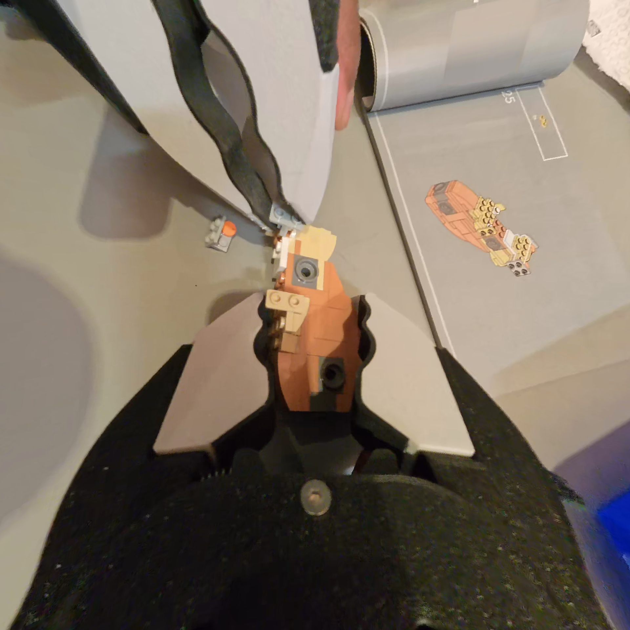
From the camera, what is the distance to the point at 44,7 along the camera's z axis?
0.231 ft

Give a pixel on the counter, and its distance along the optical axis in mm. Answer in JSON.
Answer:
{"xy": [102, 306], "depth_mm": 142}

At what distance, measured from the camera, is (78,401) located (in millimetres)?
133

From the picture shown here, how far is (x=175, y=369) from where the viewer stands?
0.082 m

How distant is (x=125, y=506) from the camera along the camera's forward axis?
51 mm

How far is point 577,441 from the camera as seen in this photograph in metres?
0.143

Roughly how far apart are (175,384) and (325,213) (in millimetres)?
124

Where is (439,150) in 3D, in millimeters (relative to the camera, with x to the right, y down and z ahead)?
(79, -104, 168)

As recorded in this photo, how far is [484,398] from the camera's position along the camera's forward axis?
0.245 ft

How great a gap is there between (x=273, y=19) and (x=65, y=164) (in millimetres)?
165

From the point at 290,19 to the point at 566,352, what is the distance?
0.640ft

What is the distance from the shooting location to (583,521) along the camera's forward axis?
13.6 cm

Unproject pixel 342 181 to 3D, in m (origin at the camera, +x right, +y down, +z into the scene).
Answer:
(0.017, -0.082, 0.164)

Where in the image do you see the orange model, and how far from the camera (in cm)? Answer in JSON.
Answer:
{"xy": [317, 344], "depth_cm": 12.3}

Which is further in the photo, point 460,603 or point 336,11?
point 336,11

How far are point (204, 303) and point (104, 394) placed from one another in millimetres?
67

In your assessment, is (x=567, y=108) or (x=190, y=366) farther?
(x=567, y=108)

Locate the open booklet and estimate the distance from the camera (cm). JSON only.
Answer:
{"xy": [511, 306], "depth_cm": 15.3}

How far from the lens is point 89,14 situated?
70mm

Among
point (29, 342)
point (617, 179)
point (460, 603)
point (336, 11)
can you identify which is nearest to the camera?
point (460, 603)
